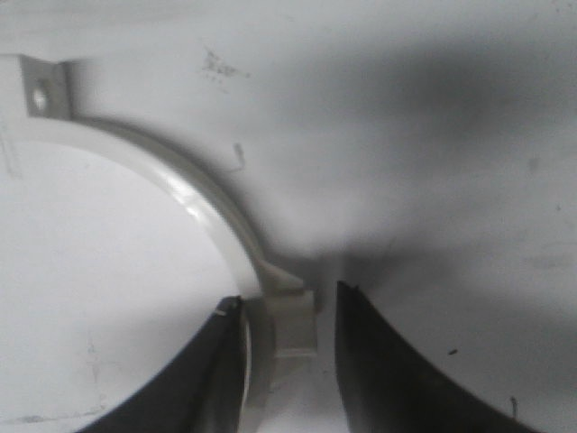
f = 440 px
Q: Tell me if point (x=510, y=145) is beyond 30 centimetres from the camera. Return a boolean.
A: False
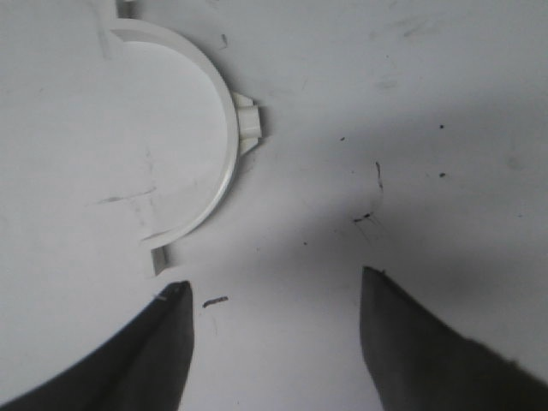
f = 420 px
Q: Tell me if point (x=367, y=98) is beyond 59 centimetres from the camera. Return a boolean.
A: False
